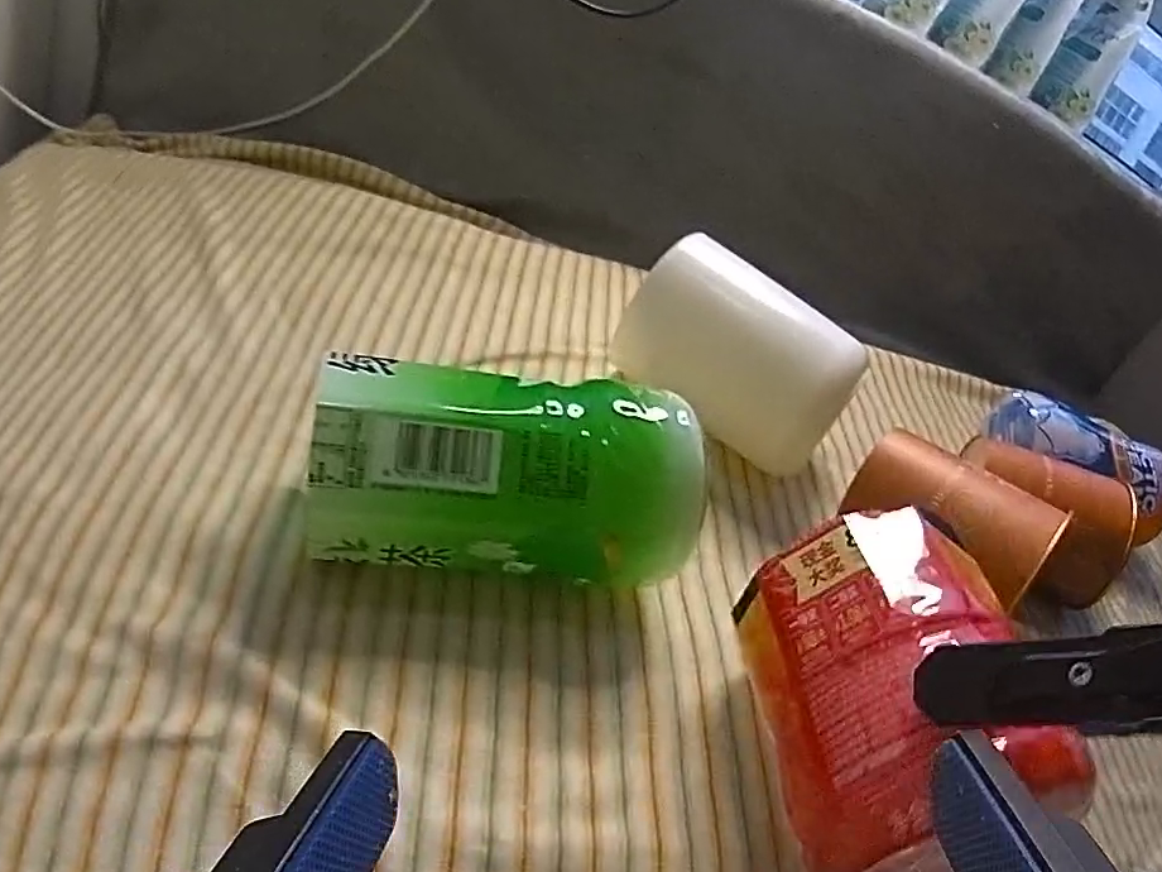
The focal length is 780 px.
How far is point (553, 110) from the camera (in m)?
0.405
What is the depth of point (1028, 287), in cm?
52.7
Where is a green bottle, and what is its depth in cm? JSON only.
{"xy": [436, 468], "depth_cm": 19.9}
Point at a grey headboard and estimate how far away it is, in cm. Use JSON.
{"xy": [766, 114], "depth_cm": 42.4}
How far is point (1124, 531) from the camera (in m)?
0.317
